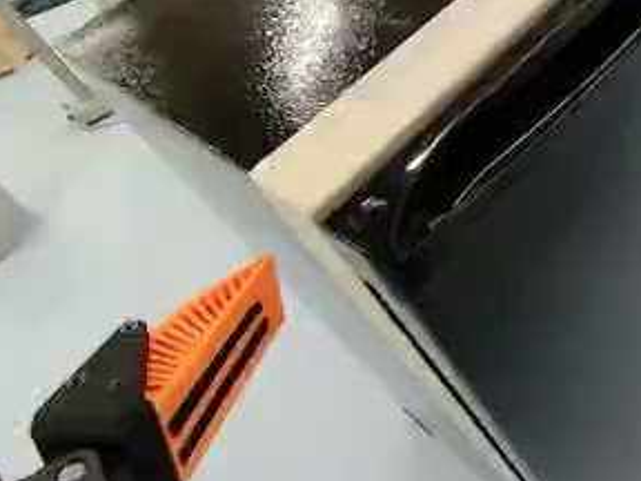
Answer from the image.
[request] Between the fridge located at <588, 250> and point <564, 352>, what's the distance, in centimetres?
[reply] About 7.4cm.
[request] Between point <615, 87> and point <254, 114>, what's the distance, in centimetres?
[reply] About 18.3cm.
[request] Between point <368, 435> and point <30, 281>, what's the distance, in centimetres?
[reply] About 127.6cm.
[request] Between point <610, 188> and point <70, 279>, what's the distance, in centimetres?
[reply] About 178.0cm.
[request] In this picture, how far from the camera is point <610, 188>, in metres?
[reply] 0.272m from the camera.
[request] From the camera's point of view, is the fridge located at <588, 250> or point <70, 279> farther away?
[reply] That would be point <70, 279>.
